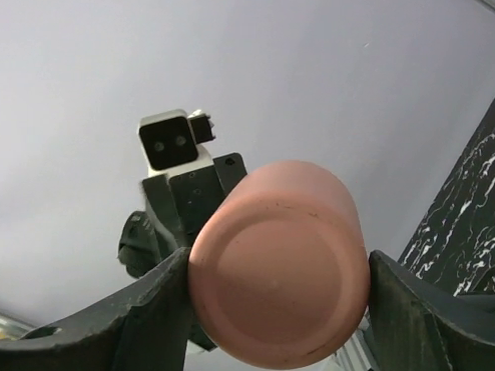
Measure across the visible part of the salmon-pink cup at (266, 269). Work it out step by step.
Physical size ≈ 5.6 cm
Edge pixels: (189, 286), (363, 248)
Apparent size = √((363 − 189)² + (286 − 248)²) = 178 px
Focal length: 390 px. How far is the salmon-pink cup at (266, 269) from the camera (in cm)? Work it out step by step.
Distance from the camera = focal length × physical size / apparent size = 390 × 5.6 / 178 = 12.3 cm
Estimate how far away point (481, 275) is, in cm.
57.7
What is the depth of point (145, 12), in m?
0.712
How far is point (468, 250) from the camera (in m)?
0.631
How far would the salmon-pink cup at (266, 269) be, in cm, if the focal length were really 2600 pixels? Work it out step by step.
Distance from the camera = focal length × physical size / apparent size = 2600 × 5.6 / 178 = 81.8 cm
